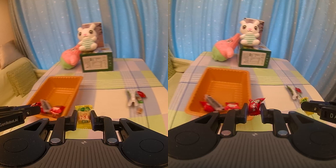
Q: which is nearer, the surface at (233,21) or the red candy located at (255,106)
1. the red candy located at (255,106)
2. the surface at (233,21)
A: 1
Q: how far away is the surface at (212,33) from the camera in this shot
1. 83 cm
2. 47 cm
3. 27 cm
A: 1
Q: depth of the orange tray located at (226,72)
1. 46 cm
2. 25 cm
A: 1
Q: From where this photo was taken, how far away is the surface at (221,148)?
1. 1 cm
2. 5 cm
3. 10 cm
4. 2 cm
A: 2
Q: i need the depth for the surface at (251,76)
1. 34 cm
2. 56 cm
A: 2
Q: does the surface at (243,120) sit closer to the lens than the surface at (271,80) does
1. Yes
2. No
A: 1
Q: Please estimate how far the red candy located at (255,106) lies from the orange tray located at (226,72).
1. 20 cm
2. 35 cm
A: 2
